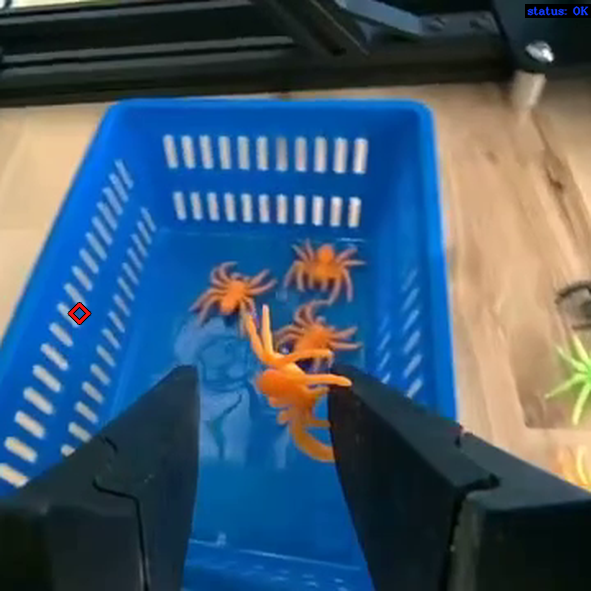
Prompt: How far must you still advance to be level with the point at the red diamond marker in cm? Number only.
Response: 6.1

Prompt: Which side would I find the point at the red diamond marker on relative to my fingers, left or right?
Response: left

